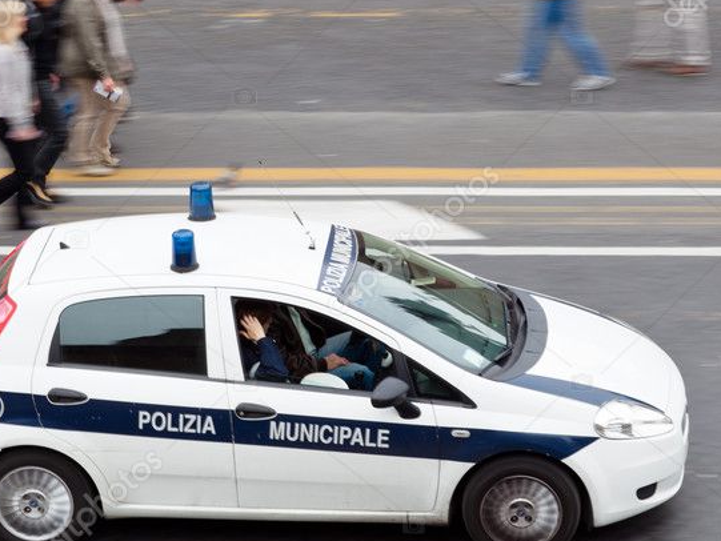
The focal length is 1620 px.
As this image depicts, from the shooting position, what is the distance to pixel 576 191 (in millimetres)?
13543

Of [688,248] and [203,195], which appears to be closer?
[203,195]

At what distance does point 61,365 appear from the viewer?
8122 mm

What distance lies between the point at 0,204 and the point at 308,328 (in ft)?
17.9

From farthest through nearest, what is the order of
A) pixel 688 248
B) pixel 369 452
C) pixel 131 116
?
1. pixel 131 116
2. pixel 688 248
3. pixel 369 452

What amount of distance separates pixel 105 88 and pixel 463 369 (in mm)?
6145

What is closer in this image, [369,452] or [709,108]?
[369,452]

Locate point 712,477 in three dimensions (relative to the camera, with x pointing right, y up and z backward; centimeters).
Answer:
(197, -116, -905)

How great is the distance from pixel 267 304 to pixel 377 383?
2.24 feet

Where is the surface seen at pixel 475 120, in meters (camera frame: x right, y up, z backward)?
(1.05, 1.37, -14.91)

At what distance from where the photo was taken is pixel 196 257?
8.32 meters

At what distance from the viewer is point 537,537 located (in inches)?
320

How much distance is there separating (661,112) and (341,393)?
7.92 m

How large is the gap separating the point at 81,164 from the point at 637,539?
7.20 m

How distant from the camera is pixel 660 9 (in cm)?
1602

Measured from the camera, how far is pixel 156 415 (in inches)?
316

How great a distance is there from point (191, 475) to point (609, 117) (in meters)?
7.97

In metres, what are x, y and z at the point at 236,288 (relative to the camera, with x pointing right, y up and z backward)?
(-0.62, -0.09, -8.13)

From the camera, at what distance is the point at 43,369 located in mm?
8105

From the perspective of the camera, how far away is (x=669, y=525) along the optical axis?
28.1 ft

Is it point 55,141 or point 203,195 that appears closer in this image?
point 203,195

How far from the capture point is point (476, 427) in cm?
798

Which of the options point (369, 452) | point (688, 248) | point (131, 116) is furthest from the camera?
point (131, 116)
